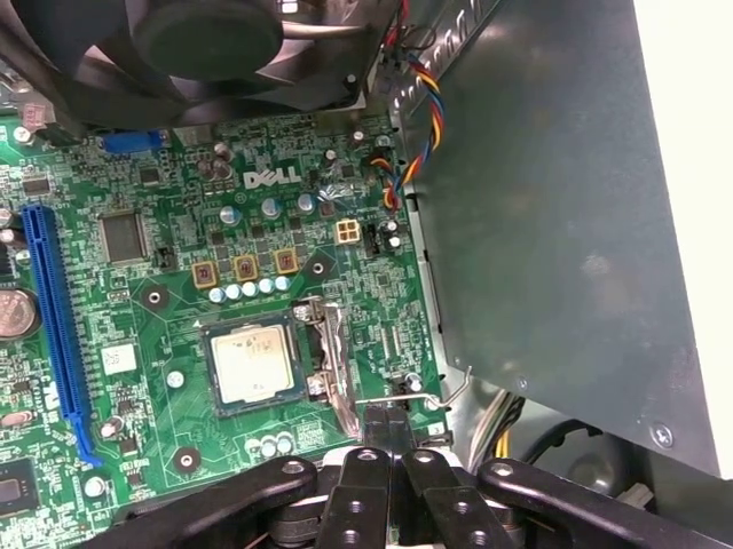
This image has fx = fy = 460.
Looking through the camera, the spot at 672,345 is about 10 centimetres away.
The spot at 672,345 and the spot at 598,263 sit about 3 centimetres from each other.
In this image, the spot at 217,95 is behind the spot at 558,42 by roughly 4 centimetres.
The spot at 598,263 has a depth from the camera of 12 centimetres.
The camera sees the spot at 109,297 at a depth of 20 centimetres.
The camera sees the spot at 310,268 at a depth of 22 centimetres.
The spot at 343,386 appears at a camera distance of 22 centimetres.
